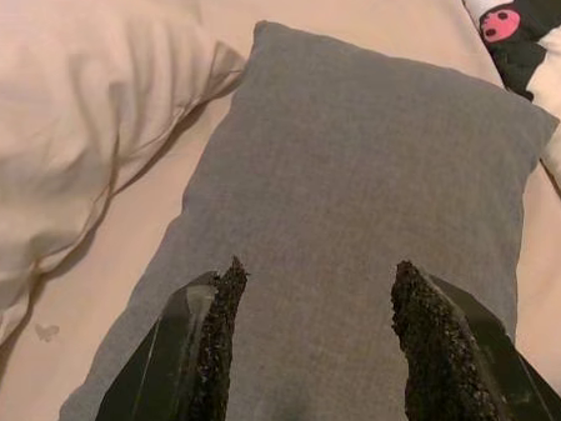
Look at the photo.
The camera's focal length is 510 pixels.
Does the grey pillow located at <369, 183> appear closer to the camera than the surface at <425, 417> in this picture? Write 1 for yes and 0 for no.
0
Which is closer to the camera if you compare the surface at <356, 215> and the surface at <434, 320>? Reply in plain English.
The surface at <434, 320> is nearer.
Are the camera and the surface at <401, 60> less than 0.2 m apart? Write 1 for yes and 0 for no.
0
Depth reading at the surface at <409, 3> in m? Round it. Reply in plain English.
That's 0.64 m.
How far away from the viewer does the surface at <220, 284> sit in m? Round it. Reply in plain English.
Roughly 0.10 m from the viewpoint.
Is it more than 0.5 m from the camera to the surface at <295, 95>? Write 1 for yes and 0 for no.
0
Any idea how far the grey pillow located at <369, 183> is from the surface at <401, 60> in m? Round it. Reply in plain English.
0.16 m or so.
